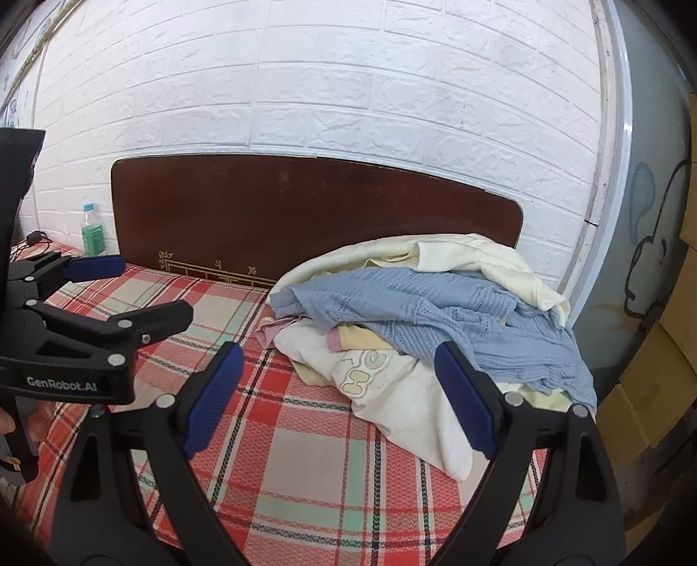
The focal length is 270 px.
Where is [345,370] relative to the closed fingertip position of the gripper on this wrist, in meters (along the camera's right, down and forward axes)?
(0.005, 0.055, 0.114)

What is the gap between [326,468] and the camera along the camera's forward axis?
21.6 cm

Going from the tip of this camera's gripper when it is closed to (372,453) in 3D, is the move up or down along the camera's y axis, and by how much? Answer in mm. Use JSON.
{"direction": "down", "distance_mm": 150}

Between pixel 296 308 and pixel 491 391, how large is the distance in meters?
0.262

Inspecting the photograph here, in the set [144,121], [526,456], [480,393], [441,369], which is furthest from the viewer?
[144,121]

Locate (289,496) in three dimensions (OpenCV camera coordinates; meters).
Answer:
(-0.047, 0.207, 0.183)

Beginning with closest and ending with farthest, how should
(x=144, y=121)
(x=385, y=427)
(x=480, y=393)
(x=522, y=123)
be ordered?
(x=480, y=393) < (x=385, y=427) < (x=522, y=123) < (x=144, y=121)

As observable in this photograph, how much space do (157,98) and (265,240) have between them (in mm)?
391

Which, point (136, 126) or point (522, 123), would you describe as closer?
point (522, 123)

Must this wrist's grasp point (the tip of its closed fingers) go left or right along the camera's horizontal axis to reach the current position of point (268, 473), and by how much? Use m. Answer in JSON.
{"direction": "left", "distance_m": 0.070}

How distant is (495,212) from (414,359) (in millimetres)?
249

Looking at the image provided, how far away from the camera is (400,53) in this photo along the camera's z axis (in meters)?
0.278

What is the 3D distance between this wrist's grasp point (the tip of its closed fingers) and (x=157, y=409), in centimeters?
8.9

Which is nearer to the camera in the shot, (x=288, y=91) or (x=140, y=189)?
(x=288, y=91)

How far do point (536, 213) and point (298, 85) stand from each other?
421 millimetres

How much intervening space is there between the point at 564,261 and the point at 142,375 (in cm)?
68.8

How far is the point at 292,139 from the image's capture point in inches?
14.02

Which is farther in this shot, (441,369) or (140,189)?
(140,189)

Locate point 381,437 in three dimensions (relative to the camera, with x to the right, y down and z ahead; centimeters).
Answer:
(4.6, 17.7, 25.0)

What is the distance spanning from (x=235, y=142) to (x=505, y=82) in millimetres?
436

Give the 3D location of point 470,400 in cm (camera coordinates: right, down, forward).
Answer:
(4.4, 4.2, 7.4)

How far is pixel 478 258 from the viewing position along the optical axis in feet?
1.067

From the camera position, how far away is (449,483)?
0.190 meters

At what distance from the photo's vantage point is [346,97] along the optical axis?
12.58 inches

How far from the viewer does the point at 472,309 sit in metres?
0.282

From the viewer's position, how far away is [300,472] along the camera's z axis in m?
0.209

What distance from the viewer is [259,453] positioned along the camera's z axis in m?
0.221
